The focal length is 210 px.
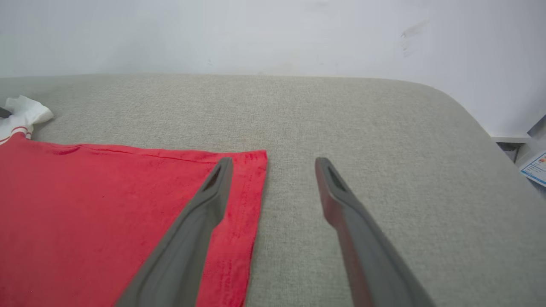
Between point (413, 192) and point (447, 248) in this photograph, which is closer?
point (447, 248)

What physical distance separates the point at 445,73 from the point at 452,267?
0.550 meters

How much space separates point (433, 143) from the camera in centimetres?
23.4

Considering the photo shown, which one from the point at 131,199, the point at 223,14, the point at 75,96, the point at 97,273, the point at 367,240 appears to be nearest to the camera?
the point at 367,240

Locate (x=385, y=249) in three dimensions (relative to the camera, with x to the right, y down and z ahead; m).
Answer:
(0.035, 0.030, 0.062)

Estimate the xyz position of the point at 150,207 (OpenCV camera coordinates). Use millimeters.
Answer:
(-103, 48, 175)

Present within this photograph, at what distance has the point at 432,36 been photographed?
0.454 m

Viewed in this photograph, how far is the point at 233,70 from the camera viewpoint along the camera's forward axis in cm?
54.9

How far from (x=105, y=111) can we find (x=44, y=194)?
0.436 ft

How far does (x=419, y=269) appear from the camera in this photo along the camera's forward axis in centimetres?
14.6

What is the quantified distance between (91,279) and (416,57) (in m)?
0.668

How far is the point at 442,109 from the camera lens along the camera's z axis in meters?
0.288

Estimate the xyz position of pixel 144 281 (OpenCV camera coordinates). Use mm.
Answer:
(-33, 34, 52)

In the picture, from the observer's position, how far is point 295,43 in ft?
1.612

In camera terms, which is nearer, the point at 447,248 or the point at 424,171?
the point at 447,248

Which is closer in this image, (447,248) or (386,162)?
(447,248)

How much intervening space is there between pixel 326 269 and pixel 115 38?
67.6 centimetres

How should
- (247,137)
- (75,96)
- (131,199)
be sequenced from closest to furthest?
(131,199), (247,137), (75,96)

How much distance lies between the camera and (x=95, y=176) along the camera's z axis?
19.8cm

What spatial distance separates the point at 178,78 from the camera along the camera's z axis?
359 millimetres

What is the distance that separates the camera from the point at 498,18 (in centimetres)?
41.4

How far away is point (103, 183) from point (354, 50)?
53.7cm

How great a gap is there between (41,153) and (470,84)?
852 millimetres
